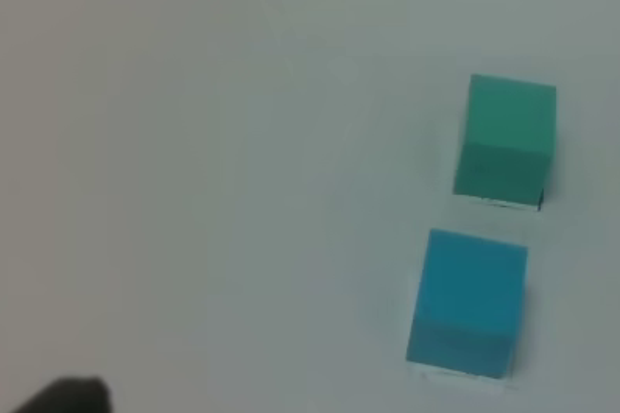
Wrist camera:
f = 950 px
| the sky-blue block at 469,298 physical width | 41 mm |
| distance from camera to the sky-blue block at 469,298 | 360 mm |
